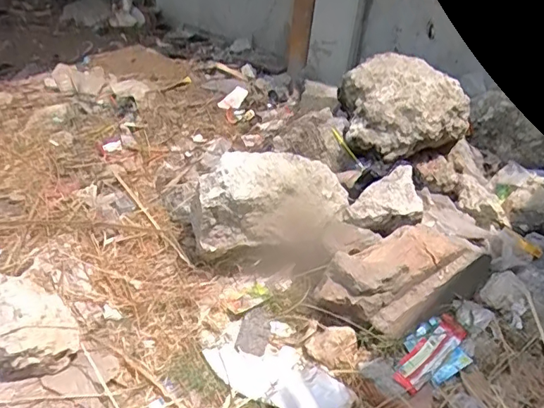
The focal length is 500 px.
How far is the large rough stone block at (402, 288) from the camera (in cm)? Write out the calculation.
Edge pixels: (334, 313), (463, 238)
Real span: about 30.0 cm
Span in the image = sqrt((463 - 334)^2 + (313 - 238)^2) = 149 px
Distance = focal length * real span / span in the image = 500 * 30.0 / 149 = 100.7 cm
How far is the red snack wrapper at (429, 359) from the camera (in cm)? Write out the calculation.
Edge pixels: (458, 322), (400, 385)
Real span: about 16.1 cm
Span in the image = sqrt((458 - 400)^2 + (385 - 322)^2) = 86 px
Distance = focal length * real span / span in the image = 500 * 16.1 / 86 = 93.6 cm
